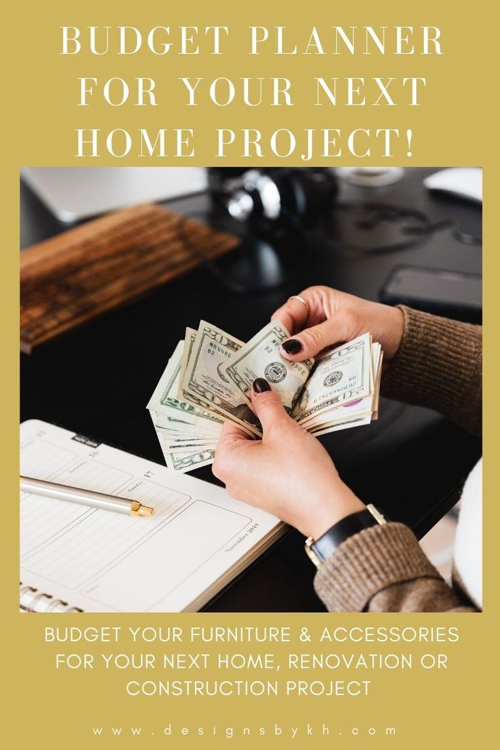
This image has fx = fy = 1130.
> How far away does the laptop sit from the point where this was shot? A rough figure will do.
The z-distance from the camera to the laptop is 1780mm.
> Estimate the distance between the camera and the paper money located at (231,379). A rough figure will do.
The paper money located at (231,379) sits 973mm from the camera.
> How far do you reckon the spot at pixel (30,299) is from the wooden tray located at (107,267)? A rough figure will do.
distance from the spot at pixel (30,299) to the wooden tray located at (107,267) is roughly 127mm
